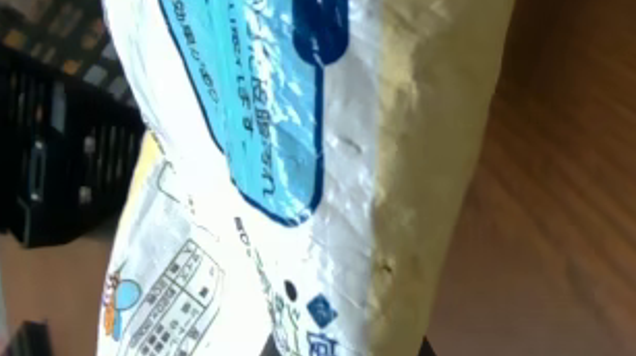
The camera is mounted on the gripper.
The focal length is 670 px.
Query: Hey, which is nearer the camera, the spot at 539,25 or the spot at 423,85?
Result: The spot at 423,85.
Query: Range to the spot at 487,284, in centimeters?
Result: 36.3 cm.
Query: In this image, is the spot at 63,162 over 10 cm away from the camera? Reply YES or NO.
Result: YES.
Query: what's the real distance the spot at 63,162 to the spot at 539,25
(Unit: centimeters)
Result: 28.0 cm.
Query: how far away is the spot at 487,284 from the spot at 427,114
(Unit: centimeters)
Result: 31.1 cm.
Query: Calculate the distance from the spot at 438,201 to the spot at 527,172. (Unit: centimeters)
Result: 31.4 cm.
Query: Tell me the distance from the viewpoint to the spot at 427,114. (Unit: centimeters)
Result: 6.9 cm.
